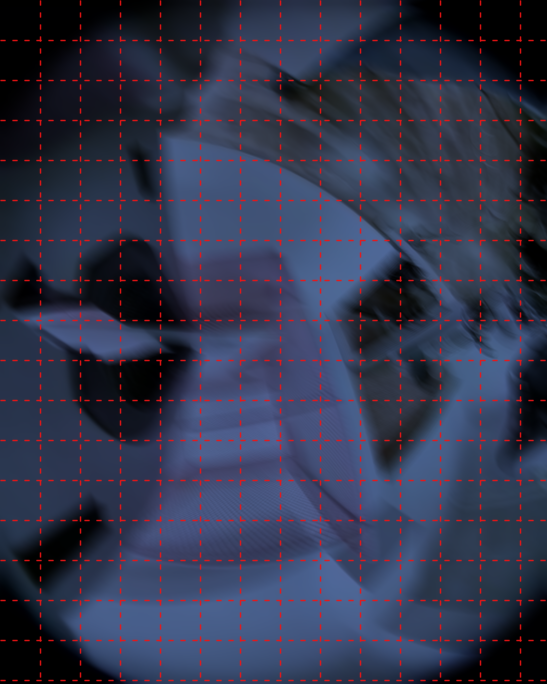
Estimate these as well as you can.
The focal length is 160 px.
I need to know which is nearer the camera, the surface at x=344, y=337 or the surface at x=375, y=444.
surface at x=375, y=444

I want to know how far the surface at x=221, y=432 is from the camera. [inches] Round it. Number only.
14

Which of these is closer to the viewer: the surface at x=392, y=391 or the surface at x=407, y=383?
surface at x=392, y=391

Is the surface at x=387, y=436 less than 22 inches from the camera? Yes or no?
No

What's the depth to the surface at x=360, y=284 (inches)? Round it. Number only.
10

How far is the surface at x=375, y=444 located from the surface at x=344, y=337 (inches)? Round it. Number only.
32

